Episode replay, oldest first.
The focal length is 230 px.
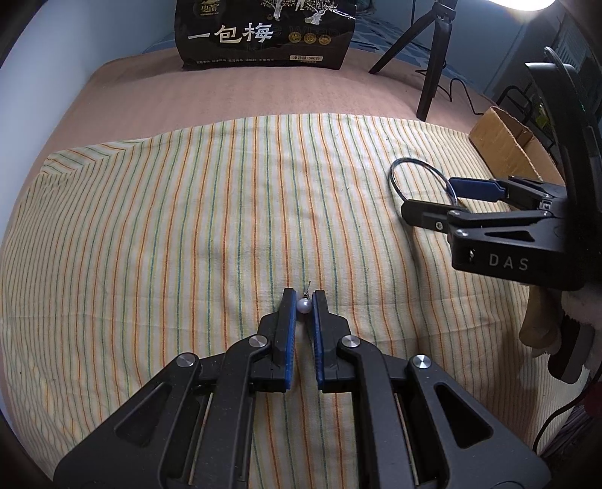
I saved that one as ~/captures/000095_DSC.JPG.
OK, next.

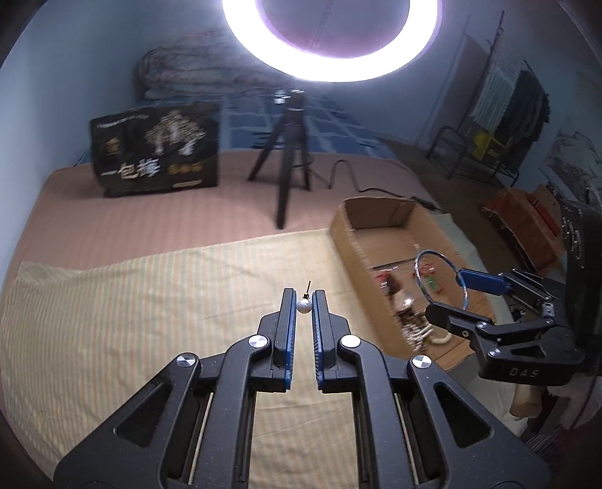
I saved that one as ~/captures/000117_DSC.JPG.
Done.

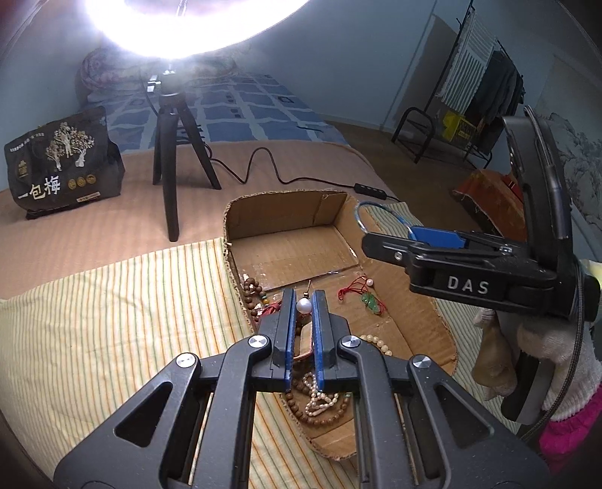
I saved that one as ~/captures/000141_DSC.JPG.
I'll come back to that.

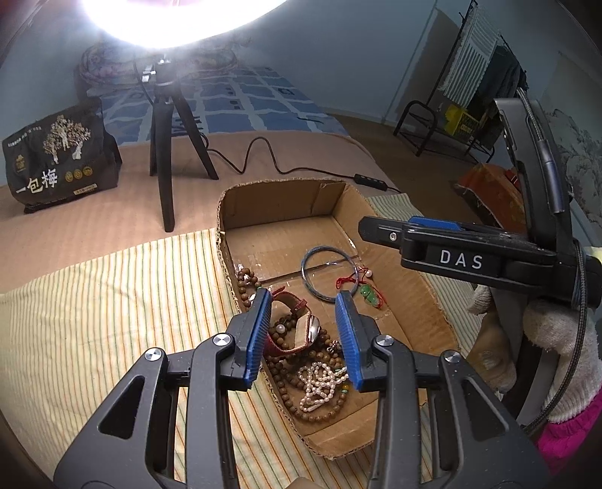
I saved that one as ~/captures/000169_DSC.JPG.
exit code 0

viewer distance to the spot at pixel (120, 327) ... 6.4 in
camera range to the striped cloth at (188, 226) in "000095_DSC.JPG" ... 5.2 in
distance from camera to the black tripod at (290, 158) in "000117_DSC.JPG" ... 12.4 in
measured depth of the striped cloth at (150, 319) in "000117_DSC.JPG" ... 8.2 in
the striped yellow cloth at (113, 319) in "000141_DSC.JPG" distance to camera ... 6.7 in
